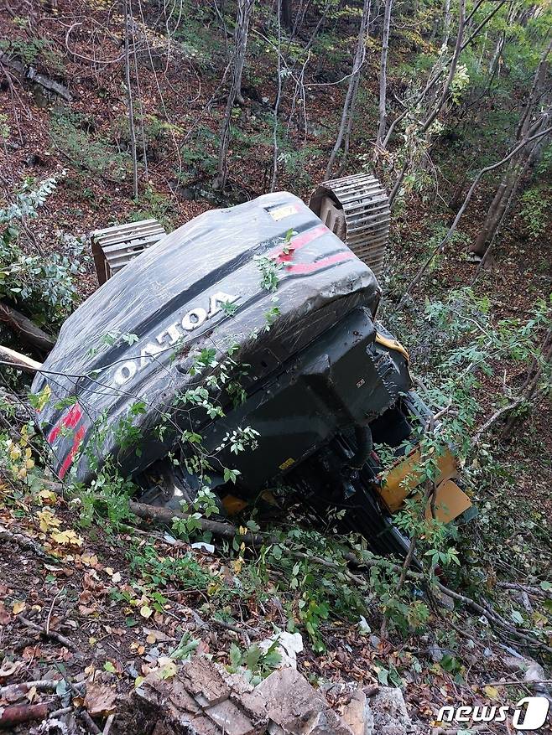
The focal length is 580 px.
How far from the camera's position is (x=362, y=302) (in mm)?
3605

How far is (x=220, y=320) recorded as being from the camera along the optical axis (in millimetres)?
3398

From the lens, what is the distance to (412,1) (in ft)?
57.1

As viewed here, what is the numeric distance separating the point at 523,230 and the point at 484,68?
4.57 meters

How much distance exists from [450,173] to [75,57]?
9861 mm

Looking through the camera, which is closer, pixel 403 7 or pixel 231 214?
pixel 231 214

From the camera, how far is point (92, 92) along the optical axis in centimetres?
1196

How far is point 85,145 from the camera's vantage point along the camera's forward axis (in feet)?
35.5

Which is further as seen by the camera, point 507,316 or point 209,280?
point 507,316

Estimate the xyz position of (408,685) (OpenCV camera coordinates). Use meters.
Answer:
(0.72, 1.73, 3.15)

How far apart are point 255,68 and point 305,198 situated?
477 centimetres

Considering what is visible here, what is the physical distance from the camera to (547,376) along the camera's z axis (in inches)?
328

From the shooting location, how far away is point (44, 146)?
33.8ft

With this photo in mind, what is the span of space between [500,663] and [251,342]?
2.80m

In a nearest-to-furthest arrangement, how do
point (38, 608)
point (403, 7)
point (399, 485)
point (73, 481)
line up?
point (38, 608) → point (73, 481) → point (399, 485) → point (403, 7)

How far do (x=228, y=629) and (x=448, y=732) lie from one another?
3.82ft

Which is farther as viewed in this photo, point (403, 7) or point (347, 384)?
point (403, 7)

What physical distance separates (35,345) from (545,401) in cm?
874

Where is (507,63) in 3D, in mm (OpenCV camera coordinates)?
(6150, -8103, 15398)

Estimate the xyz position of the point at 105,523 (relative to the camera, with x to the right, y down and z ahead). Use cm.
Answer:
(-92, 84, 313)

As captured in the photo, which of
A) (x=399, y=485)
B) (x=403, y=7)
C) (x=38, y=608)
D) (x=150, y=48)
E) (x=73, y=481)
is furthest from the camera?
(x=403, y=7)

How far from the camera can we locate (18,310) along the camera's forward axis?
5500 millimetres

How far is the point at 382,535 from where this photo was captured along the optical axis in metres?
4.52
